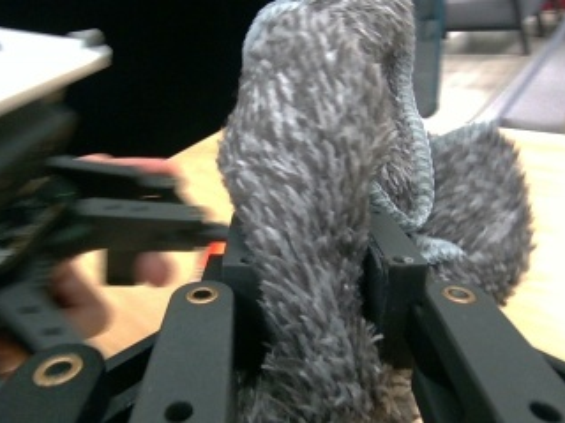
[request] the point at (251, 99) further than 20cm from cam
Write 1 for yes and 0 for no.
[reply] 0
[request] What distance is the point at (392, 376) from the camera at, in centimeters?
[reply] about 7.8cm
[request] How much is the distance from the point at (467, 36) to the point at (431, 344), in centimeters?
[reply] about 384.1cm
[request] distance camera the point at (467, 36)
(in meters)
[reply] about 3.249m
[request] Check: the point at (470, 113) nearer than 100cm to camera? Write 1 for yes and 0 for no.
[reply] 0
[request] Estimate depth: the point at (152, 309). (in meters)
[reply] about 0.306m
